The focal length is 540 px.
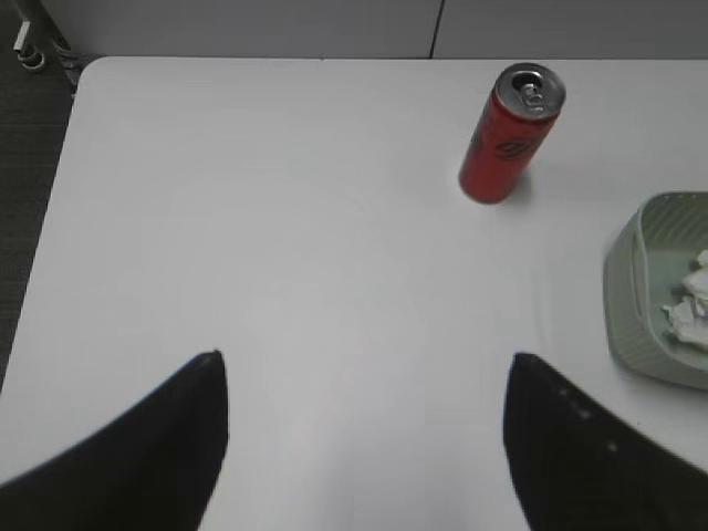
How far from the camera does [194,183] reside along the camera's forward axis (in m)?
0.538

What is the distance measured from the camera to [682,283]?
1.616 ft

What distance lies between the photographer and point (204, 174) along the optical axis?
542mm

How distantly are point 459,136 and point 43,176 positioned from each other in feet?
4.136

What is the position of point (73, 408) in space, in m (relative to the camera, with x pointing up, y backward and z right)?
(-0.132, -0.450, -0.230)

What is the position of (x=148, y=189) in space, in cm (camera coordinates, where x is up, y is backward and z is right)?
(5.6, -53.4, -20.0)

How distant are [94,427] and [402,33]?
18.35 inches

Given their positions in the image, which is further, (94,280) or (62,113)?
(62,113)

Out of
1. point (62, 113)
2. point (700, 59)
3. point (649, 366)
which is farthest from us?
point (62, 113)

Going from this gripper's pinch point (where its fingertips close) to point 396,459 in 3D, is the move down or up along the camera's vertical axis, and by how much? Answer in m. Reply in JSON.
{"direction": "down", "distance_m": 0.134}

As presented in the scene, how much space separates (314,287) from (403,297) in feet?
0.265

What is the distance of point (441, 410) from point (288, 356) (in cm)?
13.7

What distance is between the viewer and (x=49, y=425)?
1.459 ft

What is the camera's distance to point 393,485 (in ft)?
1.403

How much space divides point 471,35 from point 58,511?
589mm

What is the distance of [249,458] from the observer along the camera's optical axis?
435mm

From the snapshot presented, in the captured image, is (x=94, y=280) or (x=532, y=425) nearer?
(x=532, y=425)

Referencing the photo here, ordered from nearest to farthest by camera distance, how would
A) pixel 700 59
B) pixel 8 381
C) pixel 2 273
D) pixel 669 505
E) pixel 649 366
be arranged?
pixel 669 505 < pixel 649 366 < pixel 8 381 < pixel 700 59 < pixel 2 273

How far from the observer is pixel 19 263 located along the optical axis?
1312 millimetres

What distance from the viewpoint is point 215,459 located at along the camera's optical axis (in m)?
0.111

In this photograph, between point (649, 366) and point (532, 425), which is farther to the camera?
point (649, 366)

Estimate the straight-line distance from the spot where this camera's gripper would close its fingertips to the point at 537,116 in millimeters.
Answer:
348

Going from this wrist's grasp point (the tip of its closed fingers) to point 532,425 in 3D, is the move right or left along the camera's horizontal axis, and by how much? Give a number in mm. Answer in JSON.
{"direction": "right", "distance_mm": 31}

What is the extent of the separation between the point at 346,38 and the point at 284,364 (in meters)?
0.341

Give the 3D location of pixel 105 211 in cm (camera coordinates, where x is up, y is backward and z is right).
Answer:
(3.4, -52.4, -23.8)

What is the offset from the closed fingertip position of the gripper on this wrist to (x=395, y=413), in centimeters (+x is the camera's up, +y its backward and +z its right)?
(-10.1, -33.0, 3.1)

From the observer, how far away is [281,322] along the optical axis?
0.480 meters
